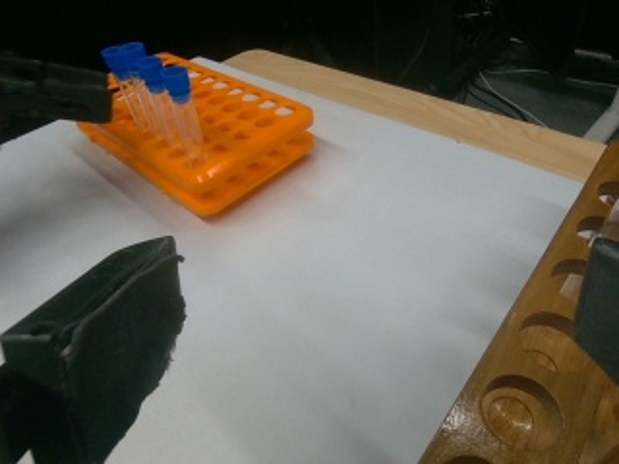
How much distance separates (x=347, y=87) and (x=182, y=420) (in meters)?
0.416

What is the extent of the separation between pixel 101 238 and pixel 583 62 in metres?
2.073

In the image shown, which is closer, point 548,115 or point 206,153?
point 206,153

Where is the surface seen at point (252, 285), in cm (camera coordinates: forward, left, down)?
(28.2, 3.7, 3.5)

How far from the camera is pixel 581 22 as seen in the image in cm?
127.0

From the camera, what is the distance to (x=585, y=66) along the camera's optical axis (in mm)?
1707

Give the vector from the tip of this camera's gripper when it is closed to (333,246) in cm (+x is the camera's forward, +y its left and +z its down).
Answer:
(18.6, -0.2, 0.4)

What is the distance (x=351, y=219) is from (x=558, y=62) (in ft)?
4.856

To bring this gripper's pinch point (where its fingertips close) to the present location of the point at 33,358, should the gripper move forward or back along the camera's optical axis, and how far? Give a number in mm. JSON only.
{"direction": "back", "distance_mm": 55}

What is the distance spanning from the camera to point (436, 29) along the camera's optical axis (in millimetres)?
1377

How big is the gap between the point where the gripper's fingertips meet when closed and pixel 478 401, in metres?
0.060

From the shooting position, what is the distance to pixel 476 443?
11.7 cm

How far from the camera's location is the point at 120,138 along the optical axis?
356 millimetres

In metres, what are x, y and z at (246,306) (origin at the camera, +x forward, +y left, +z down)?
(0.271, 0.040, 0.047)

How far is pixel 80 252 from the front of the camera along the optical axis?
327mm

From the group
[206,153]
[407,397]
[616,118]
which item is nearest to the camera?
[407,397]

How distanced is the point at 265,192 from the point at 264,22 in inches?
52.09

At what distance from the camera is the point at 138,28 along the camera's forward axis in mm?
1125

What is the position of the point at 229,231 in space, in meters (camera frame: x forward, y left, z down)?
(0.324, 0.060, -0.001)

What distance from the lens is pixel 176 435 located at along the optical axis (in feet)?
0.713

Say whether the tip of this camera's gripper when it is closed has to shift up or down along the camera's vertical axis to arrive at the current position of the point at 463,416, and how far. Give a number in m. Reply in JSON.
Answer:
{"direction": "down", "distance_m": 0.049}

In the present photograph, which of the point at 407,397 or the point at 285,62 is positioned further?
the point at 285,62

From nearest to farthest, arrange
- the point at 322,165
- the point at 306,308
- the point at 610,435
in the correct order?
the point at 610,435
the point at 306,308
the point at 322,165

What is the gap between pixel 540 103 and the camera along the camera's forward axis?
156.0cm

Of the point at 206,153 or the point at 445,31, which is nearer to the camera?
the point at 206,153

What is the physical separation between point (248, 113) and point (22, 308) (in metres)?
0.219
